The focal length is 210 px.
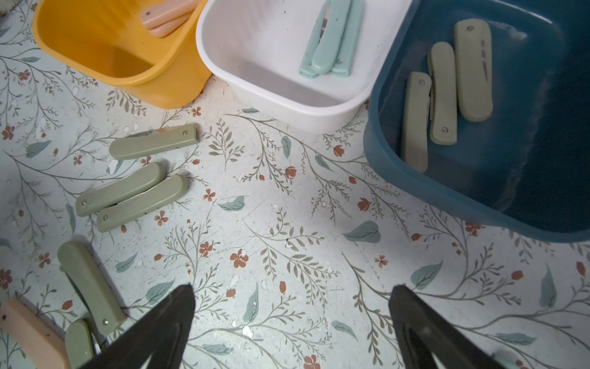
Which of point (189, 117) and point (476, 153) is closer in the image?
point (476, 153)

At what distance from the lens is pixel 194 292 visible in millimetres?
201

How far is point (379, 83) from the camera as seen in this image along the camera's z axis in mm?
149

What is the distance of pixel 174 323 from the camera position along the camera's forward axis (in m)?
0.080

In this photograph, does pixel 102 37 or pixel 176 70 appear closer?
pixel 176 70

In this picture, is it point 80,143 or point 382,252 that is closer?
point 382,252

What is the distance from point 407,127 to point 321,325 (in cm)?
18.9

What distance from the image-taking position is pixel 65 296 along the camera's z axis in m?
0.211

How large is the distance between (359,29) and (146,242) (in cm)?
32.1

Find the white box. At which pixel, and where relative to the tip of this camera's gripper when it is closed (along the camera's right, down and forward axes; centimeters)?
(287, 105), offset (-0.4, -10.5, 6.4)

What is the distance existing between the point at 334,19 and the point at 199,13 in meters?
0.140

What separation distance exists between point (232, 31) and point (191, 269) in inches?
9.10

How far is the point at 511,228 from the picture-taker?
5.05 inches

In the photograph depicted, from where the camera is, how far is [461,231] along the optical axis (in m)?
0.191

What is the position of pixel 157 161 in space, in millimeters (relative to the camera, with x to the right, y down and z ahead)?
(-153, -20, 233)

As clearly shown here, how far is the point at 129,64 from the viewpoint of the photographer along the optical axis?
26.1 cm

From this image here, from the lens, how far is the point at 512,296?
17.7cm

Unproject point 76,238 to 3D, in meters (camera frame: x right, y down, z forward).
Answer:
(-0.234, 0.058, 0.223)

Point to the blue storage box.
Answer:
(478,197)
